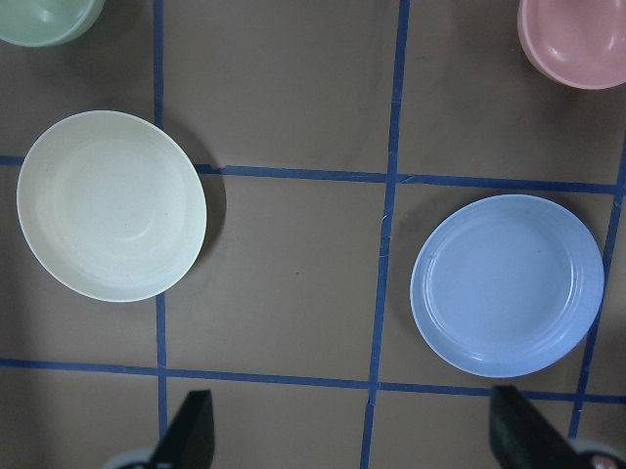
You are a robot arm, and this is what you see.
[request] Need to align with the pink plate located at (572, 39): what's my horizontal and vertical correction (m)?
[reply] right 0.237 m / up 0.215 m
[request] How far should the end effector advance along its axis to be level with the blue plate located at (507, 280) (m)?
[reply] roughly 0.336 m
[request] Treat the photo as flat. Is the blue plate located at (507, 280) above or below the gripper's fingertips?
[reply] above
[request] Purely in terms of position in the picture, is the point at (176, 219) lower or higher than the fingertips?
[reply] higher
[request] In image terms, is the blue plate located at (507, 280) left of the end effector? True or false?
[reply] false
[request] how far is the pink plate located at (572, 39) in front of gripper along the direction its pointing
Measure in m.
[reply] roughly 0.305 m
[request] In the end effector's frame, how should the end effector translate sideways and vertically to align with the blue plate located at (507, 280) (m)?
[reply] right 0.197 m / down 0.030 m
